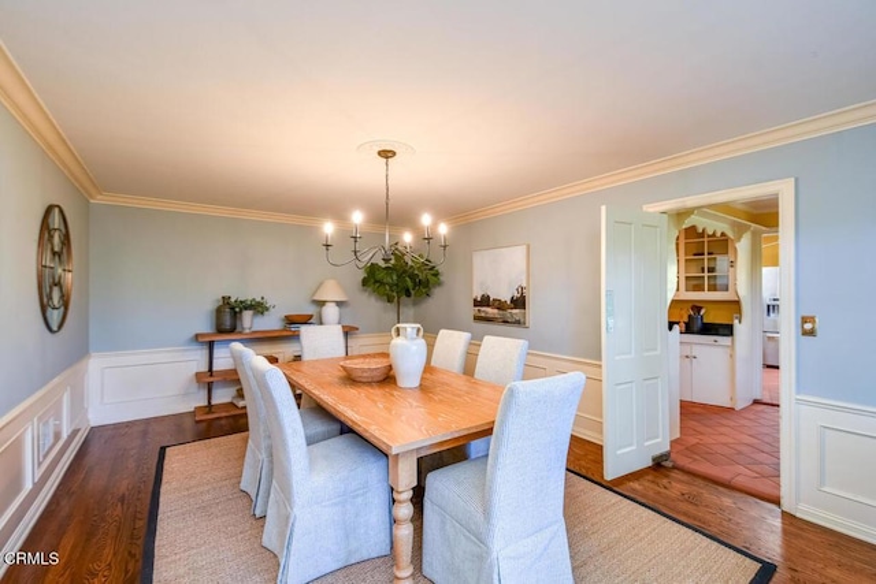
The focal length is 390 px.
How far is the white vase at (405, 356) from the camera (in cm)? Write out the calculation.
Edge pixels: (407, 323), (407, 389)
True size ~ 39.5 cm
Size in the image = 389 - 323 = 66 px
Depth = focal length * true size / size in the image = 390 * 39.5 / 66 = 233.4 cm
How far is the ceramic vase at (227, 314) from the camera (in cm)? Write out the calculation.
Edge pixels: (225, 295), (225, 333)
True size ~ 40.5 cm
Size in the image = 333 - 295 = 38 px
Depth = focal length * true size / size in the image = 390 * 40.5 / 38 = 415.7 cm
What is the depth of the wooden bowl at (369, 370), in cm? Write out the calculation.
Edge pixels: (340, 366), (391, 366)
True size ~ 32.5 cm
Size in the image = 391 - 340 = 51 px
Depth = focal length * true size / size in the image = 390 * 32.5 / 51 = 248.5 cm
